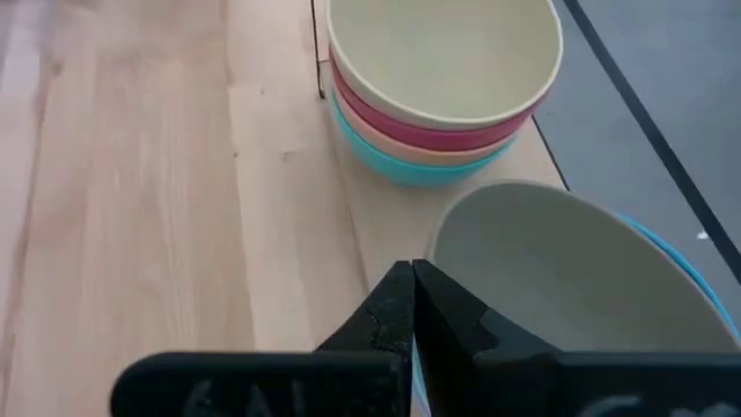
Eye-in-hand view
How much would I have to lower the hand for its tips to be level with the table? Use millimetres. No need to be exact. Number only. 226
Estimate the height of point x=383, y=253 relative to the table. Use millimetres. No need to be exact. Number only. 40
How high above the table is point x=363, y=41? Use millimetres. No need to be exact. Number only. 136
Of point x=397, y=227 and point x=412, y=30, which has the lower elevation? point x=397, y=227
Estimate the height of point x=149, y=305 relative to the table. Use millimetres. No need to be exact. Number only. 0
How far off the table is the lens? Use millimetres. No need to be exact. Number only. 333
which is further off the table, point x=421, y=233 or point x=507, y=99 point x=507, y=99
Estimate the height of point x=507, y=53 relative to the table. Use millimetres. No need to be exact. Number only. 142
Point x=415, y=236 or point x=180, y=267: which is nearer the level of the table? point x=180, y=267
